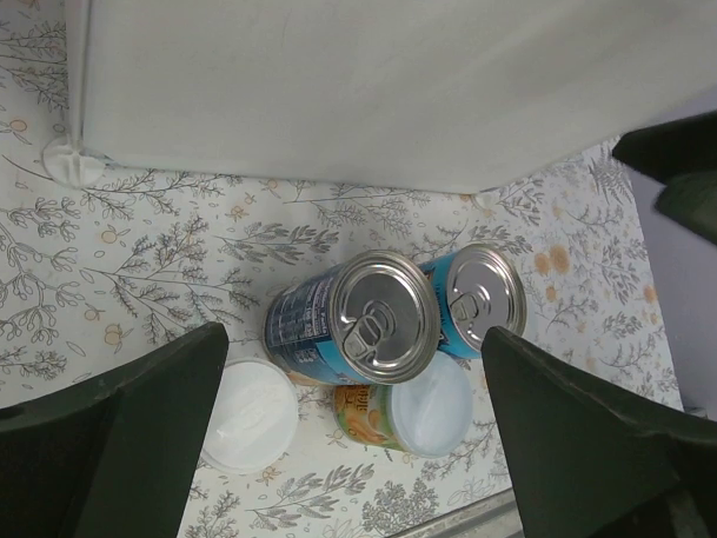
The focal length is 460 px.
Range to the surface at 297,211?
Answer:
15.7 in
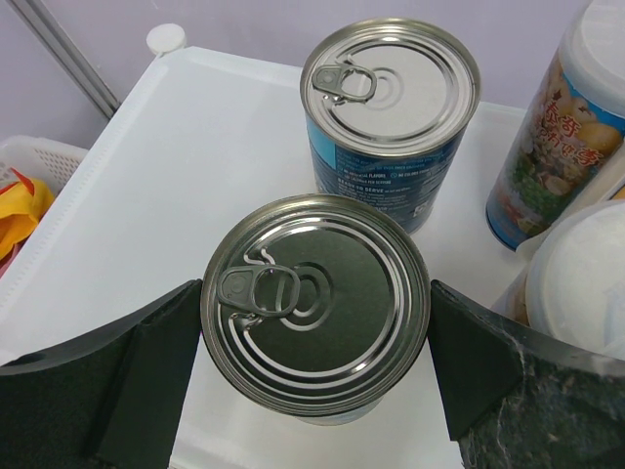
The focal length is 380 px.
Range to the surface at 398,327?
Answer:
4.9 in
